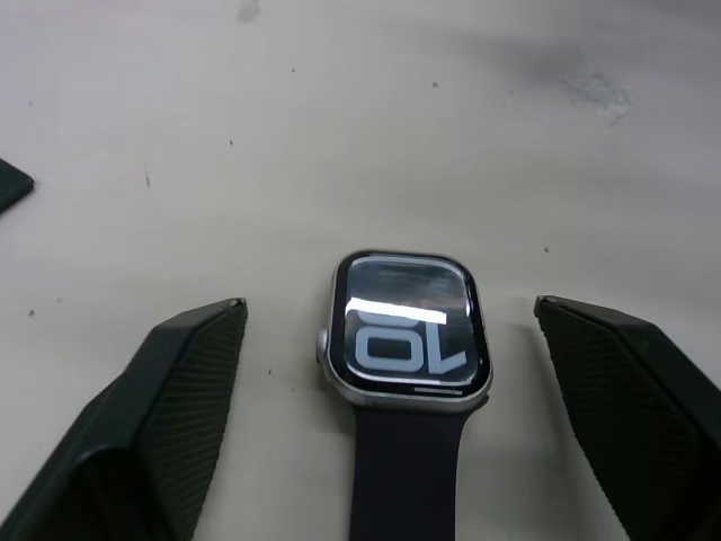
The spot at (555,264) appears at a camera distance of 12.2 centimeters.
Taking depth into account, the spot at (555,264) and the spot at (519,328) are 2.4 centimeters apart.
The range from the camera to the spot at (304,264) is 11.7 centimeters.
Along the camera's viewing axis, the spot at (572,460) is 9.4 centimeters out.
